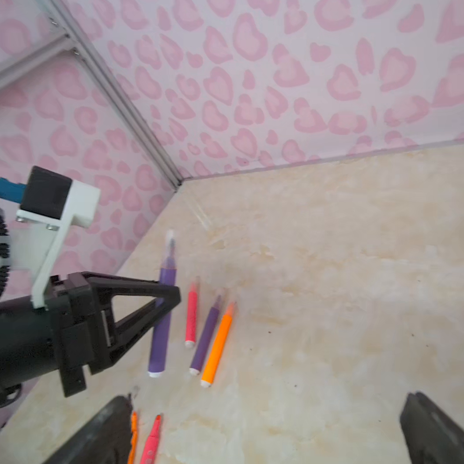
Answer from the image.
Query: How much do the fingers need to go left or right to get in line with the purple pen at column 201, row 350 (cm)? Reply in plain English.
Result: To be in line with the purple pen at column 201, row 350, the fingertips should slide 8.9 centimetres left.
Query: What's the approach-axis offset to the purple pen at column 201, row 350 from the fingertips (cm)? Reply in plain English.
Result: Looking down the gripper's axis, the fingertips are behind the purple pen at column 201, row 350 by 26.1 centimetres.
